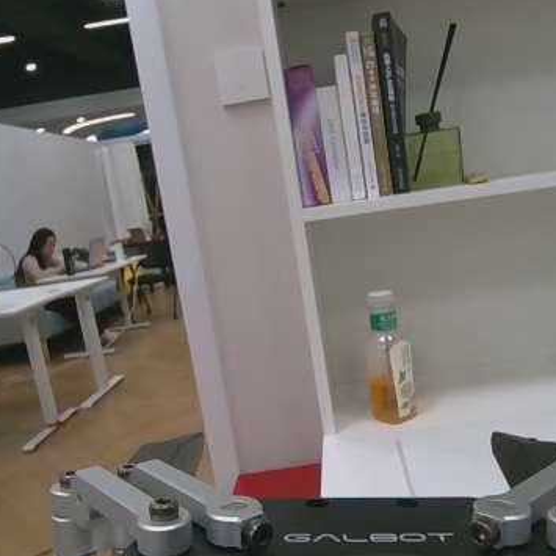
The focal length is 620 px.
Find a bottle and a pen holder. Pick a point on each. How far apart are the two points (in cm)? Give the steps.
Bottle: pixel (389, 356), depth ≈ 92.9 cm
Pen holder: pixel (442, 169), depth ≈ 97.7 cm
Offset in the image plane ≈ 30.5 cm
Depth offset = 97.7 - 92.9 = 4.8 cm
Distance = sqrt(offset in the image plane^2 + depth offset^2) = sqrt(30.5^2 + 4.8^2) = 30.9 cm
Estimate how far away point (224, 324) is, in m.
1.175
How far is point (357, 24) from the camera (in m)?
1.047
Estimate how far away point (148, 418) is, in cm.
339.3
